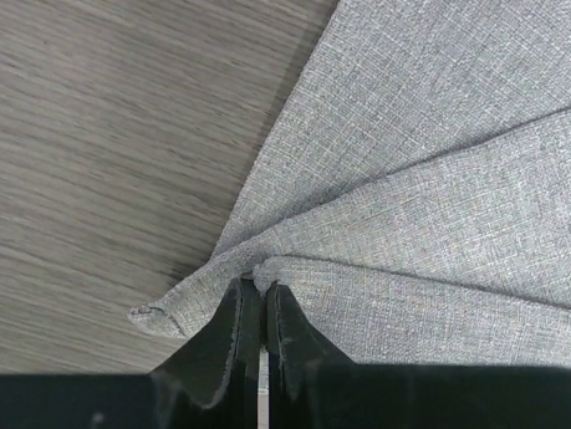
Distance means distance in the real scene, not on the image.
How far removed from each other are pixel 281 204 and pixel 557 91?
3.62 inches

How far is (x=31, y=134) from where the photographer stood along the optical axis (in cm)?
14.9

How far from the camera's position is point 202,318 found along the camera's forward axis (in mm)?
164

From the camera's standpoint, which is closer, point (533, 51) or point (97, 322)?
point (533, 51)

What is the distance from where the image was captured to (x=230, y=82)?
147 mm

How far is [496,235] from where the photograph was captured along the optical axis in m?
0.165

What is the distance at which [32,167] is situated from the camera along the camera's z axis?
15.2cm

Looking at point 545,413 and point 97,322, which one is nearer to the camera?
point 545,413

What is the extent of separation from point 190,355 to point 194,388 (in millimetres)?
16

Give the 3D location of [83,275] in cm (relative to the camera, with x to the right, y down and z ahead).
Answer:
(-6.9, 2.1, 16.4)

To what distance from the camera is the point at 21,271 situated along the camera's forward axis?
162mm

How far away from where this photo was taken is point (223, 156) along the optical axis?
6.06 inches

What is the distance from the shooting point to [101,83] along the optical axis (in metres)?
0.145

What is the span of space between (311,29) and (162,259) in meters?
0.087

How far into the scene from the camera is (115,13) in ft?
0.458

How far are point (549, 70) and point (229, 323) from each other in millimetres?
123

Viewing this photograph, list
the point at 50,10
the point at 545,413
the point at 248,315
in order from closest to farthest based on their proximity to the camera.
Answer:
the point at 545,413, the point at 248,315, the point at 50,10

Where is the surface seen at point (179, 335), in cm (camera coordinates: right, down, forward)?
(-3.7, 4.2, 16.7)

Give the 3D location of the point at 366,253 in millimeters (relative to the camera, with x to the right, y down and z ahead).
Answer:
(27, 13, 163)

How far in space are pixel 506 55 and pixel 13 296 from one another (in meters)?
0.178

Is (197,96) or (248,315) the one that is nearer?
(248,315)

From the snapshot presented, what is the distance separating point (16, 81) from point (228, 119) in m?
0.064

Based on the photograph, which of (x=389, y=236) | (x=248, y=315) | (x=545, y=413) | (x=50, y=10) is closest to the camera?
(x=545, y=413)
